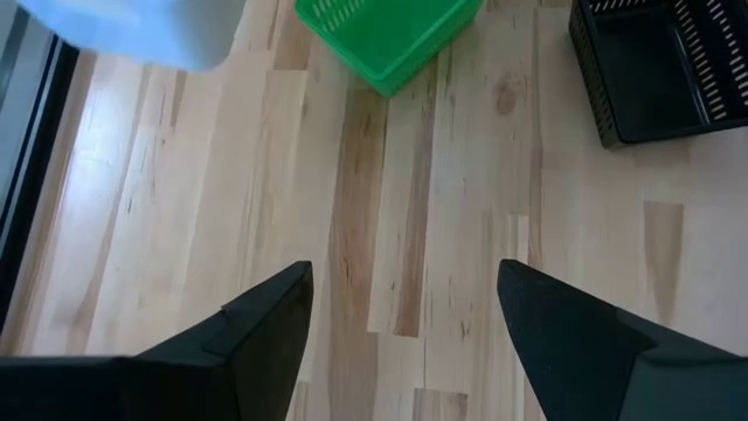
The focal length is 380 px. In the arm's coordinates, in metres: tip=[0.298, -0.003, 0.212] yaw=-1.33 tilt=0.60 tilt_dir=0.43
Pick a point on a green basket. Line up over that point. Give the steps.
Green basket: pixel (386, 34)
Going straight down, the gripper lands at: (424, 297)
Offset right in the image ≈ -0.030 m
Offset up in the image ≈ 0.261 m
Image right, in the arm's axes = (cos(yaw), sin(yaw)) = (cos(-1.33), sin(-1.33)) = (0.238, -0.971)
Image up, in the arm's axes = (-sin(yaw), cos(yaw)) = (0.971, 0.238)
Move = offset right × image right + offset up × image up = -0.030 × (0.238, -0.971) + 0.261 × (0.971, 0.238) = (0.246, 0.091) m
Goal = tip + move = (0.298, -0.003) + (0.246, 0.091) = (0.544, 0.088) m
Length of the move = √(0.246² + 0.091²) = 0.262 m
Lined up before moving (within 0.02 m)? 0.262 ≥ 0.02, so no
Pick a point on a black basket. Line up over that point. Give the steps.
Black basket: pixel (660, 48)
Going straight down, the gripper lands at: (424, 297)
Offset right in the image ≈ 0.225 m
Offset up in the image ≈ 0.222 m
Image right, in the arm's axes = (cos(yaw), sin(yaw)) = (cos(-1.33), sin(-1.33)) = (0.238, -0.971)
Image up, in the arm's axes = (-sin(yaw), cos(yaw)) = (0.971, 0.238)
Move = offset right × image right + offset up × image up = 0.225 × (0.238, -0.971) + 0.222 × (0.971, 0.238) = (0.269, -0.166) m
Goal = tip + move = (0.298, -0.003) + (0.269, -0.166) = (0.567, -0.169) m
Length of the move = √(0.269² + (-0.166)²) = 0.316 m
Lined up before moving (within 0.02 m)? 0.316 ≥ 0.02, so no
